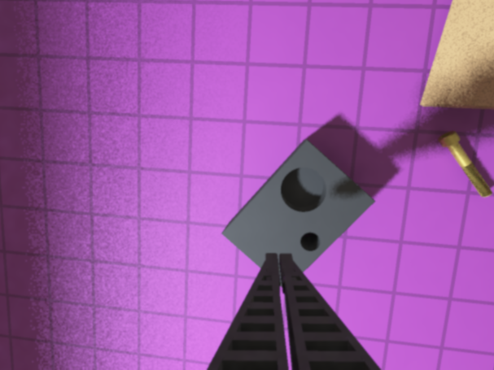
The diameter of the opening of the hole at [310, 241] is 1.5 cm.
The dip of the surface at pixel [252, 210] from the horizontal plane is 0 deg.
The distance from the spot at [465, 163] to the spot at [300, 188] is 12.5 cm.
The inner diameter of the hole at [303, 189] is 3.3 cm.
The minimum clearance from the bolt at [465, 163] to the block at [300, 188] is 6.8 cm.
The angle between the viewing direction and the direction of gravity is 12 deg.
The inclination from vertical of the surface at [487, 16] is 43 deg.
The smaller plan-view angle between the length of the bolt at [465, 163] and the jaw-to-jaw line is 53 deg.
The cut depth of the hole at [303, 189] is 1.5 cm.
